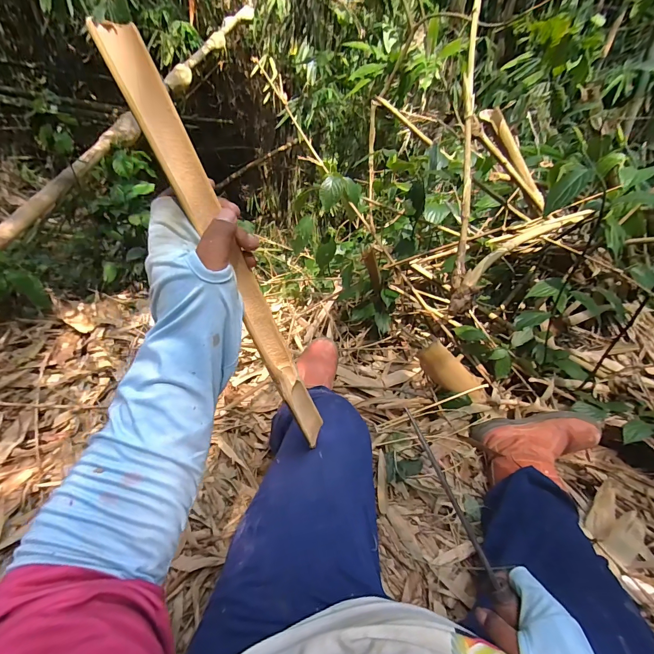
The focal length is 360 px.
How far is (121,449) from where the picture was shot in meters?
0.268

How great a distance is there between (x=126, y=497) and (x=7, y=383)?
1.300m

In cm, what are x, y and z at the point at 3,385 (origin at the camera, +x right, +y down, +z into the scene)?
(-106.3, 19.2, 118.2)

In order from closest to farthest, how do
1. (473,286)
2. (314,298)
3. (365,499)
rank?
(365,499) < (473,286) < (314,298)

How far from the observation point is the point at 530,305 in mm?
1097

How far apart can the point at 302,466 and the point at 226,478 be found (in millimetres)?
450

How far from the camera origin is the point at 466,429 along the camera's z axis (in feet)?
3.116

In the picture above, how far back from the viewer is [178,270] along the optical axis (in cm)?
27.2

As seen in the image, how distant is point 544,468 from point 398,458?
1.048 feet

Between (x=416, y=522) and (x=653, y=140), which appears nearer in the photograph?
(x=416, y=522)

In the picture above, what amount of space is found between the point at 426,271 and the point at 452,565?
726 mm

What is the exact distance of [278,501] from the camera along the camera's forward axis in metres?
0.440

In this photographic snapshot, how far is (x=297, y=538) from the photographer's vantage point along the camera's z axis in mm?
413

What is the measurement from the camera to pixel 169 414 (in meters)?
0.276

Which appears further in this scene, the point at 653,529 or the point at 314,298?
the point at 314,298

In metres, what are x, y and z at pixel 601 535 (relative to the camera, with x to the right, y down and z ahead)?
(0.582, 0.443, 0.764)

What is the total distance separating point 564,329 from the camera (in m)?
1.076

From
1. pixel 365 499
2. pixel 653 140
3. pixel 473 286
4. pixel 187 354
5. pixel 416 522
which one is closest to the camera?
pixel 187 354

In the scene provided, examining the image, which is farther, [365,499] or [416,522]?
[416,522]

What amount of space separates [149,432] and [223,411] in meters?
0.722

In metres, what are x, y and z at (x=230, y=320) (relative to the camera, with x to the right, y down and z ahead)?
(-0.079, -0.006, 0.294)

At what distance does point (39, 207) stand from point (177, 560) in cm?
164.1

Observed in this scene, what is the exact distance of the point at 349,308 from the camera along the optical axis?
50.55 inches
